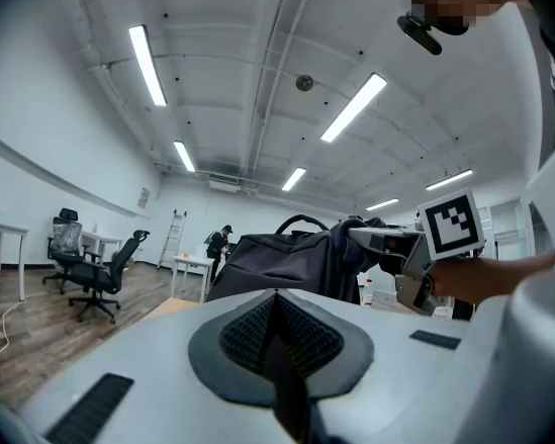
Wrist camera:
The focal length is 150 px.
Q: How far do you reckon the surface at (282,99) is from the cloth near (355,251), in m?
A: roughly 2.997 meters
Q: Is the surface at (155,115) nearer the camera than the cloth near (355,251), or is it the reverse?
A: the cloth near (355,251)
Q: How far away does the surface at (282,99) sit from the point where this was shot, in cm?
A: roughly 226.0 centimeters
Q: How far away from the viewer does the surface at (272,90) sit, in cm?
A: roughly 194.4 centimeters
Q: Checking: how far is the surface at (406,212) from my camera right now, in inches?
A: roughly 175.0 inches
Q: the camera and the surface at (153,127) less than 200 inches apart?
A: yes
